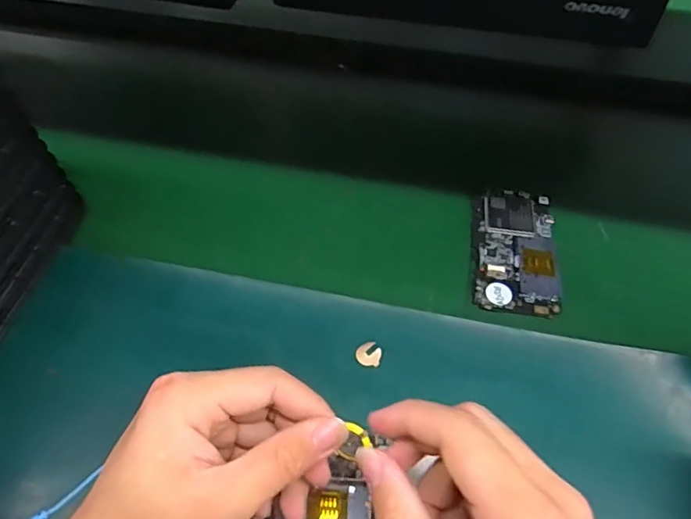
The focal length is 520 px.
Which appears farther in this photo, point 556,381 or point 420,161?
point 420,161

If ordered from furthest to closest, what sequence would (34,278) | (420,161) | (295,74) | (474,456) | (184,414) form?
(420,161) > (295,74) > (34,278) > (184,414) > (474,456)

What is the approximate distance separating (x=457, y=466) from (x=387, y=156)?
0.557 meters

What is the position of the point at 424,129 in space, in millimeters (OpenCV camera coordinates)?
(102, -170, 682)

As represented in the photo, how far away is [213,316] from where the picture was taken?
1.298ft

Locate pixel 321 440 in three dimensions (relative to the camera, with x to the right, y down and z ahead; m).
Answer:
(-0.011, 0.085, 0.246)

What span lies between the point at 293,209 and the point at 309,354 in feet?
0.452

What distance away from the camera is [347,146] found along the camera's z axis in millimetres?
717

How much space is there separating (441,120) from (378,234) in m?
0.288

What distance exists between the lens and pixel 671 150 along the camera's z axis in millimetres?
642

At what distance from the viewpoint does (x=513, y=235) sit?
44.0 cm

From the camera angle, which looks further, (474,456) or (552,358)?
(552,358)

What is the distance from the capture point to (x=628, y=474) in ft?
1.110

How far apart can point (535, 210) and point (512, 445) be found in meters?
0.284

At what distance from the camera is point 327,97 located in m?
0.666

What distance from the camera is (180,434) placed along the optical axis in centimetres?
22.8

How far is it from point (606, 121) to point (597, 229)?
0.243 metres

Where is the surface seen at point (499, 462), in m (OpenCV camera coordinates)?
(0.059, 0.078, 0.200)

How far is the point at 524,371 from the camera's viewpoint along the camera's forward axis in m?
0.371

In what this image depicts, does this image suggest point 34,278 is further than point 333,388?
Yes

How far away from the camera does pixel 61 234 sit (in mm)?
428

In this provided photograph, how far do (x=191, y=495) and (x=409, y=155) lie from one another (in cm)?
56.6

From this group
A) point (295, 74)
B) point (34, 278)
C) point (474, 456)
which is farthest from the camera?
point (295, 74)
